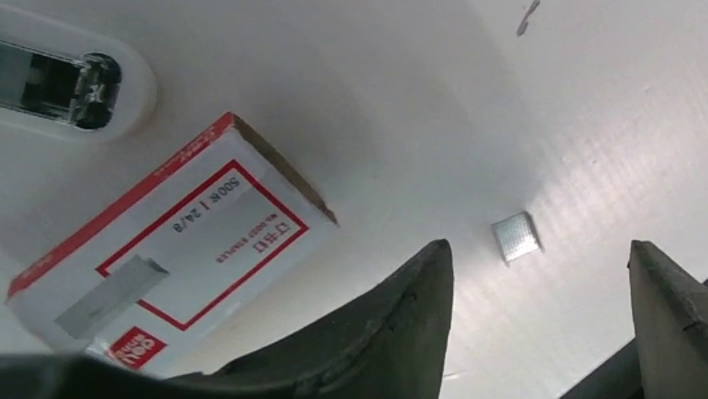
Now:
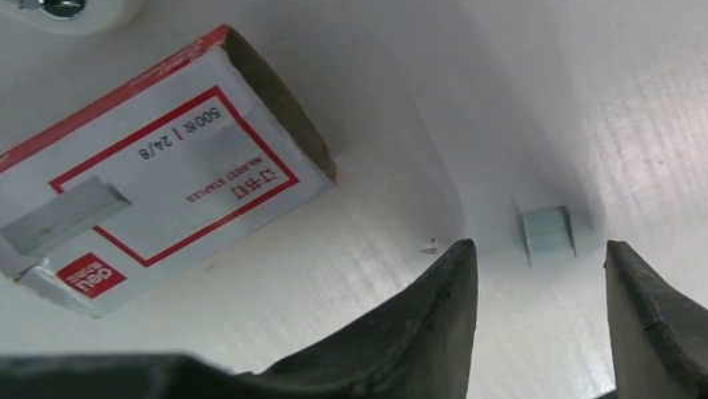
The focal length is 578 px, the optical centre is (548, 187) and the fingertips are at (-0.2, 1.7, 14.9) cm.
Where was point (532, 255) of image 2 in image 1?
[508, 258]
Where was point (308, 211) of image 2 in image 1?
[319, 254]
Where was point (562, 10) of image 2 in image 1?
[494, 56]
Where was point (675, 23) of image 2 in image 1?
[581, 51]
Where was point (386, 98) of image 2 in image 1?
[365, 149]
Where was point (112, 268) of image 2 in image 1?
[154, 338]
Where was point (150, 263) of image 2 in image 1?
[186, 326]
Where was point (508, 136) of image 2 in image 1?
[470, 162]
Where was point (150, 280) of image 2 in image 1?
[187, 343]
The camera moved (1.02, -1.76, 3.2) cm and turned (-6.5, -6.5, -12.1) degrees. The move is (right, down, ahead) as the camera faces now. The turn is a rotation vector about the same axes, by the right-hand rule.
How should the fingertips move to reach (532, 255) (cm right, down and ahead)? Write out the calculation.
Match in image 1: (508, 258)
Lens distortion: small
With the camera's turn undone = (508, 258) rotated by (6.5, 6.5, 12.1) degrees = (566, 189)
Parallax in y = 189 − 255 = -66 px
Pixels from centre = 189 − 187 = 2 px
Depth = (focal length × move down − pixels from centre × move ahead) / parallax = (578 × (-1.76) − 2 × 3.2) / (-66) = (-1017.28 − 6.4) / (-66) = -1023.68 / (-66) = 15.5 cm
Right of the camera = (x − centre x) × depth / focal length = (532 − 548) × 15.5 / 578 = -0.4 cm
Down from the camera = (y − centre y) × depth / focal length = (255 − 187) × 15.5 / 578 = 1.8 cm
Offset = (right, down, depth) − fingertips = (-0.4, 1.8, 15.5) − (-0.2, 1.7, 14.9) = (-0.2, 0.1, 0.6) cm
Between the fingers? yes
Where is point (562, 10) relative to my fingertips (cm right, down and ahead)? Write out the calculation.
Match in image 1: (494, 56)
Lens distortion: small
With the camera's turn undone = (494, 56) rotated by (6.5, 6.5, 12.1) degrees = (595, -16)
Parallax in x = 595 − 562 = 33 px
Pixels from centre = 595 − 548 = 47 px
Depth = (focal length × move right − pixels from centre × move ahead) / parallax = (578 × 1.02 − 47 × 3.2) / 33 = (589.56 − 150.4) / 33 = 439.16 / 33 = 13.3 cm
Right of the camera = (x − centre x) × depth / focal length = (562 − 548) × 13.3 / 578 = 0.3 cm
Down from the camera = (y − centre y) × depth / focal length = (10 − 187) × 13.3 / 578 = -4.1 cm
Offset = (right, down, depth) − fingertips = (0.3, -4.1, 13.3) − (-0.2, 1.7, 14.9) = (0.5, -5.8, -1.6) cm
Between the fingers? no
